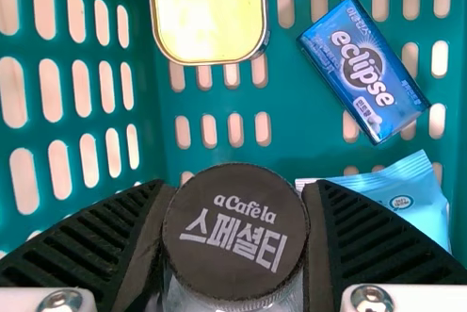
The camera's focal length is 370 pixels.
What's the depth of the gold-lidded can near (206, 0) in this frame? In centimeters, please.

The depth is 17.4 cm.

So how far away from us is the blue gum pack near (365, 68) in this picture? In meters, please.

0.201 m or so.

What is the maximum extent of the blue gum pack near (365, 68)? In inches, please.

That's around 3.0 in.

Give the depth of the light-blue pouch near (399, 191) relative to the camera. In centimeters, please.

Its depth is about 21.2 cm.

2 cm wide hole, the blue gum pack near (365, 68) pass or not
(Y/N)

N

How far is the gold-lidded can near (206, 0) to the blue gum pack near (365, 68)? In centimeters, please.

Around 9.1 cm.

